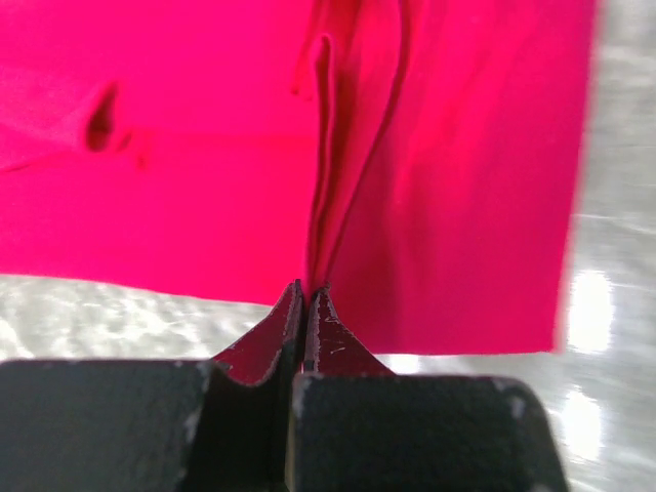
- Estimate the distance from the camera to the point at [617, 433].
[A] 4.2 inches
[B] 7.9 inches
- [B]
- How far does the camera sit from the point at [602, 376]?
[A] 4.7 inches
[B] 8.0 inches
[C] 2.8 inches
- [B]
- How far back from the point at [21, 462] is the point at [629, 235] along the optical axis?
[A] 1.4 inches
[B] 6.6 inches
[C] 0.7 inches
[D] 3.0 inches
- [B]
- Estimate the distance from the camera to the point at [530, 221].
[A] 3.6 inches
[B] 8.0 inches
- [B]
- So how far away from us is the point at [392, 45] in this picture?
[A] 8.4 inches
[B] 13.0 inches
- [A]
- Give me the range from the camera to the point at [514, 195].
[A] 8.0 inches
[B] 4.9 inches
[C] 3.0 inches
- [A]
